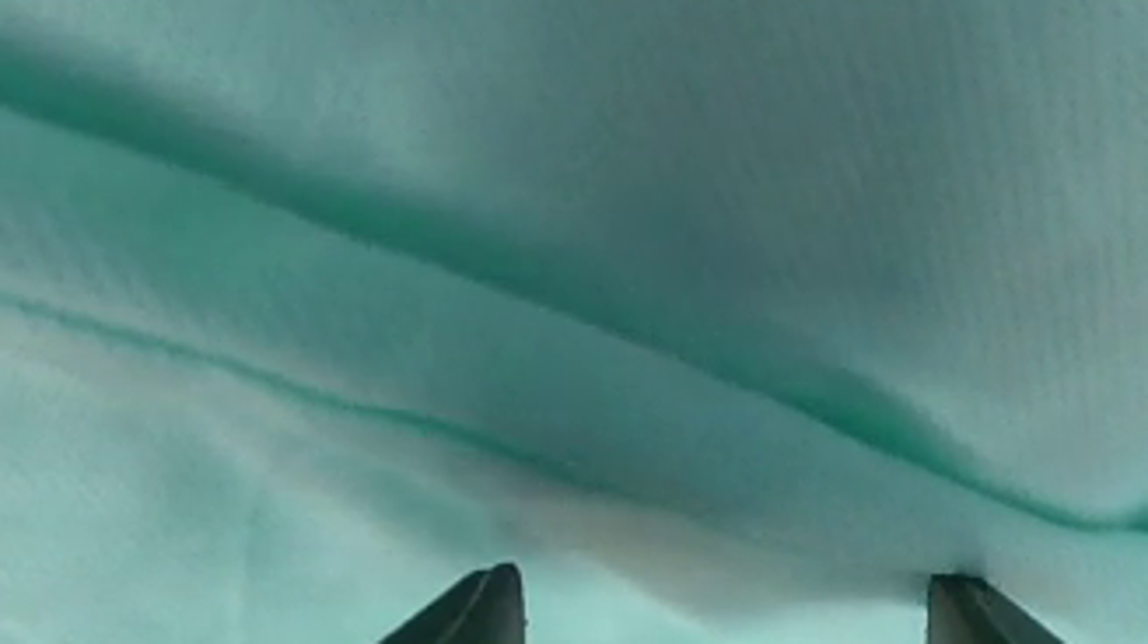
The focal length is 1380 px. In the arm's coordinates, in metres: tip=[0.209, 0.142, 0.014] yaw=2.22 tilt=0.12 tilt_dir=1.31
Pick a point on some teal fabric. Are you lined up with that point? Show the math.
Teal fabric: pixel (743, 103)
Where the gripper would land: (719, 567)
Gap right in the image ≈ 0.003 m
Gap up in the image ≈ 0.062 m
Image right, in the arm's axes = (cos(yaw), sin(yaw)) = (cos(2.22), sin(2.22)) = (-0.605, 0.797)
Image up, in the arm's axes = (-sin(yaw), cos(yaw)) = (-0.797, -0.605)
Move = gap right × image right + gap up × image up = 0.003 × (-0.605, 0.797) + 0.062 × (-0.797, -0.605) = (-0.051, -0.035) m
Goal = tip + move = (0.209, 0.142) + (-0.051, -0.035) = (0.158, 0.107) m
Length of the move = √((-0.051)² + (-0.035)²) = 0.062 m
Lined up (within 0.02 m)? 0.062 ≥ 0.02, so no
